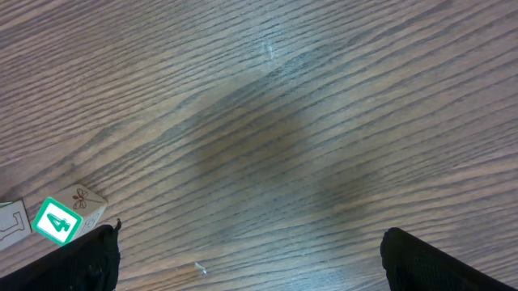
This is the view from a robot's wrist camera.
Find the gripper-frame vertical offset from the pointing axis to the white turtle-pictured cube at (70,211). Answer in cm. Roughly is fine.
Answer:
5 cm down
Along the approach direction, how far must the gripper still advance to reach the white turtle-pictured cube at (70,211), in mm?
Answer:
about 76 mm
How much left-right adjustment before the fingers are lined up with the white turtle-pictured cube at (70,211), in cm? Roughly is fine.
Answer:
13 cm left
